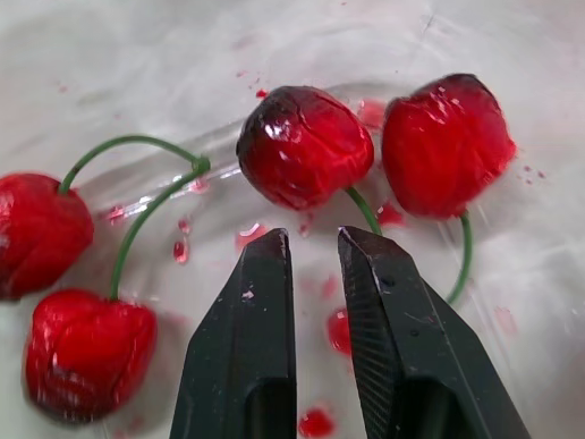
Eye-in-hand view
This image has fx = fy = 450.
(1) Locate a cherry with one point.
Solution: (303, 148)
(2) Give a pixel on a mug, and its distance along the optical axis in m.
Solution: not in frame
